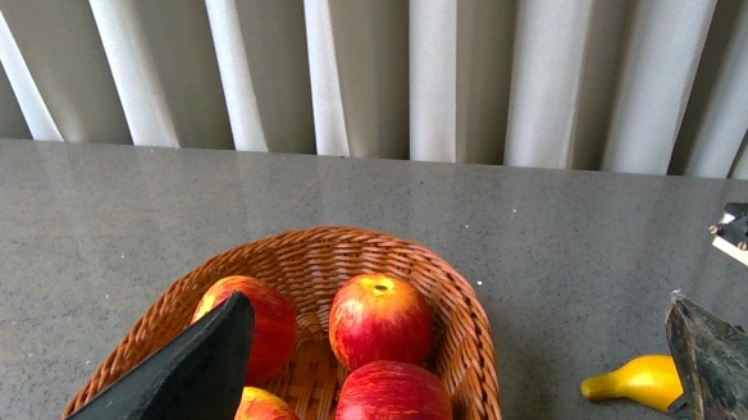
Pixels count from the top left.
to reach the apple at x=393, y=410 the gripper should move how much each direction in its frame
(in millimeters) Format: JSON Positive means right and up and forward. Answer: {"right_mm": -17, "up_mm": -150, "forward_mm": 93}
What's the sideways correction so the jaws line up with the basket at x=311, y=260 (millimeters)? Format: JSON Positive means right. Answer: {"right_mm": -91}
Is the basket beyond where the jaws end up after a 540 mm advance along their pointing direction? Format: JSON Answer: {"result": false}
